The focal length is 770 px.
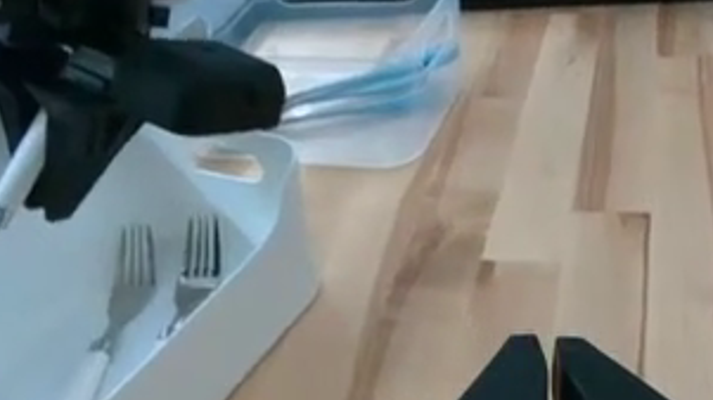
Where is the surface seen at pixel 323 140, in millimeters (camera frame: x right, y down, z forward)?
(-20, -40, 538)

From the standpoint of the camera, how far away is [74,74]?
1.062ft

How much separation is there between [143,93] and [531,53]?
359 mm

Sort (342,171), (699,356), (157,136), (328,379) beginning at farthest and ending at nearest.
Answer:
(342,171)
(157,136)
(328,379)
(699,356)

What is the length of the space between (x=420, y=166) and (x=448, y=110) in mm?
70

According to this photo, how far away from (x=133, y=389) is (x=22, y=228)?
0.455ft

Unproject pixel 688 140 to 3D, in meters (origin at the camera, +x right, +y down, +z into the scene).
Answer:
(0.202, -0.037, 0.445)

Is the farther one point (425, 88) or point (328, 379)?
point (425, 88)

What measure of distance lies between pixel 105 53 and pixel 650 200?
28.1cm

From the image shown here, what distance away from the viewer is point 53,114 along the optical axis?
335mm

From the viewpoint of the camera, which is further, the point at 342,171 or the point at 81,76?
the point at 342,171

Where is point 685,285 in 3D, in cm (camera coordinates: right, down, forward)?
(16.0, 4.1, 35.3)

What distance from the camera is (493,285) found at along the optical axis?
0.386m

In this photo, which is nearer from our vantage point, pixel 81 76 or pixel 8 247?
pixel 81 76

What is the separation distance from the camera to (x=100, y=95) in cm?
32.1

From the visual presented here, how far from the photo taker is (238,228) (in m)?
0.440

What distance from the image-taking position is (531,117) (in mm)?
506

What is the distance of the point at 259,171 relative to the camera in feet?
1.369

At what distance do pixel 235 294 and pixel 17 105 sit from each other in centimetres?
11.7

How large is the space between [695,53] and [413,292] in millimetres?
294

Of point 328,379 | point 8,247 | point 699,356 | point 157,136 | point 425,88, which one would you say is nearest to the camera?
point 699,356

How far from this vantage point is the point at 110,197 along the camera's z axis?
0.445m

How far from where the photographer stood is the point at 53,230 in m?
0.424
